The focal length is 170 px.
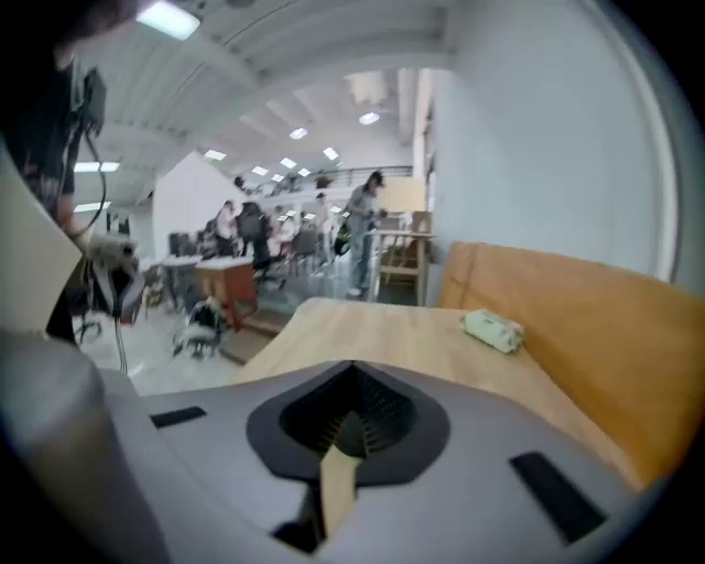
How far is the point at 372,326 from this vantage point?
49.4 cm

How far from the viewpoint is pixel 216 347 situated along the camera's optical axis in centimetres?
120.5

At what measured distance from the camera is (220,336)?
1.330 meters

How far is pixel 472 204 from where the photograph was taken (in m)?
0.908

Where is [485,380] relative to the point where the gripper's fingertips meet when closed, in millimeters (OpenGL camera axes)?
(280, -158, -151)

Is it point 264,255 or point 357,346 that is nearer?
point 357,346

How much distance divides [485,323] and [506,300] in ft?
0.683

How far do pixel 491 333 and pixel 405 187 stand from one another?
2.982m

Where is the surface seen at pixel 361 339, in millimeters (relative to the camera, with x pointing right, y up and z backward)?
(23, -165, -431)

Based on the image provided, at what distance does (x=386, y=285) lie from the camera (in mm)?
2243

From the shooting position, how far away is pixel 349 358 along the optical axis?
360 mm

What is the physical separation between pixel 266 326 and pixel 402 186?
2.980 m

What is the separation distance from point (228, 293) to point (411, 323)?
5.162ft

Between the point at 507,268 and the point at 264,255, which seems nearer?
the point at 507,268

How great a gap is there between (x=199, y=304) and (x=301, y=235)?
63.96 inches

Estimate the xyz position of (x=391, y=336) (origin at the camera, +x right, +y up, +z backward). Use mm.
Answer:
(107, -161, -442)

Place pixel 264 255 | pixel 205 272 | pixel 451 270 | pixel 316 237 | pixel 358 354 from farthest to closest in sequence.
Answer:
pixel 316 237 → pixel 264 255 → pixel 205 272 → pixel 451 270 → pixel 358 354

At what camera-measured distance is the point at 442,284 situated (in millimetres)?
1145

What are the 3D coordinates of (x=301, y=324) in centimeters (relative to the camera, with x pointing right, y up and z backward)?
(-16.4, -14.4, -50.0)

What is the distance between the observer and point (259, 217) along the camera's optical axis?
5.405 ft

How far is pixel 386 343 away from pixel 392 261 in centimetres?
186.3

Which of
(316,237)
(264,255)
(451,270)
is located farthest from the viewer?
(316,237)

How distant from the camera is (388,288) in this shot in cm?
216.8

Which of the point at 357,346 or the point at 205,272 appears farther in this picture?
the point at 205,272

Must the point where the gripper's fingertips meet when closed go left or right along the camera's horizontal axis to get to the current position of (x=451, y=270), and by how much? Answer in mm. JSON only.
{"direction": "right", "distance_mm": 666}

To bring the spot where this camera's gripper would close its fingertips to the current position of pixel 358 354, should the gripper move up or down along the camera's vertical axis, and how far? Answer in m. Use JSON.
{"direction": "down", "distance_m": 0.127}

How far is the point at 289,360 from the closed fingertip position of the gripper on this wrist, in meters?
0.306
